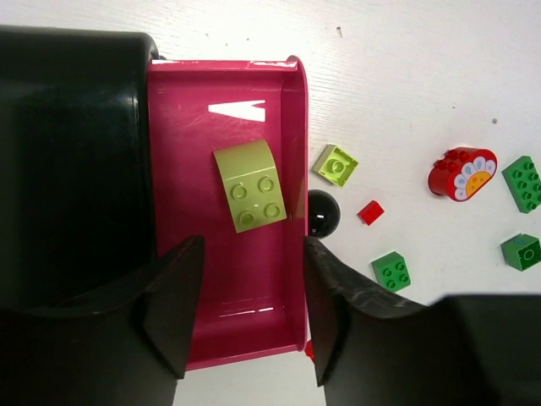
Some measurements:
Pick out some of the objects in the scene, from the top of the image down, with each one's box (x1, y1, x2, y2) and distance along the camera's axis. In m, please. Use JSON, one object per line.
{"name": "pink plastic drawer", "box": [148, 58, 308, 370], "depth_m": 0.224}
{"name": "lime green toy block", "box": [214, 140, 287, 233], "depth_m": 0.184}
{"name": "green toy block", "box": [312, 145, 358, 187], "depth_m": 0.336}
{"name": "red flower toy block", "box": [428, 147, 497, 201], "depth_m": 0.342}
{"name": "green toy block", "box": [502, 156, 541, 213], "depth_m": 0.382}
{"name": "black ball", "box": [309, 189, 341, 239], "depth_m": 0.193}
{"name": "small red block", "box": [358, 200, 385, 226], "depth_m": 0.362}
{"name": "green toy block", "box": [501, 233, 541, 271], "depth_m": 0.397}
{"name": "green toy block", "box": [371, 251, 411, 292], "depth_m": 0.369}

